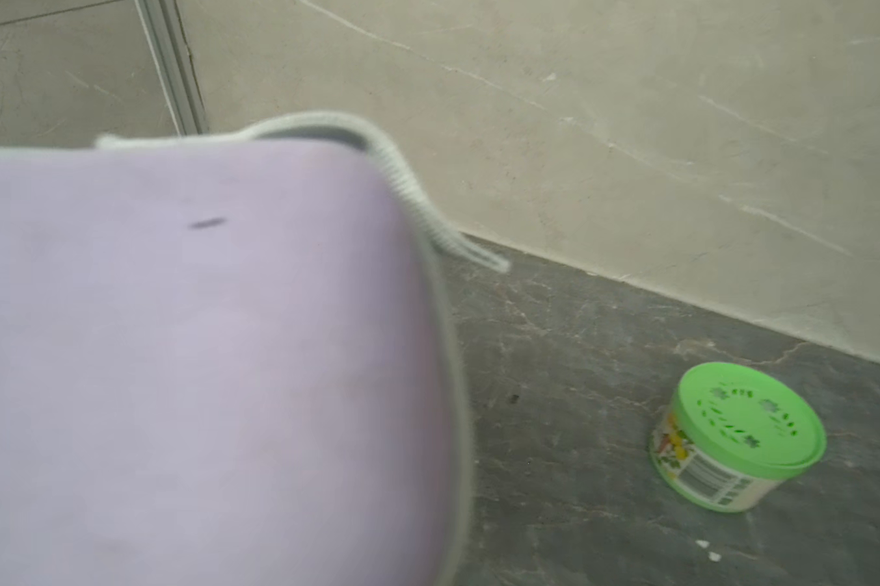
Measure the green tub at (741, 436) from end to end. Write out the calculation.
Real size ≈ 8.1 cm
Opposite edges: (705, 507), (772, 377)
Size in pixels = √((772 - 705)² + (507 - 377)²) = 146 px
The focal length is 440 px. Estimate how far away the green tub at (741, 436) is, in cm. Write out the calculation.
Distance = focal length × real size / size in pixels = 440 × 8.1 / 146 = 24.4 cm
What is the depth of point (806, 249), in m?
0.326
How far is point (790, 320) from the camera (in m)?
0.354
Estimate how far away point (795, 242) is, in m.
0.327
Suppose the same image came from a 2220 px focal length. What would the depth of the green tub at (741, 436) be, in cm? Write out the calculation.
Distance = focal length × real size / size in pixels = 2220 × 8.1 / 146 = 123.2 cm
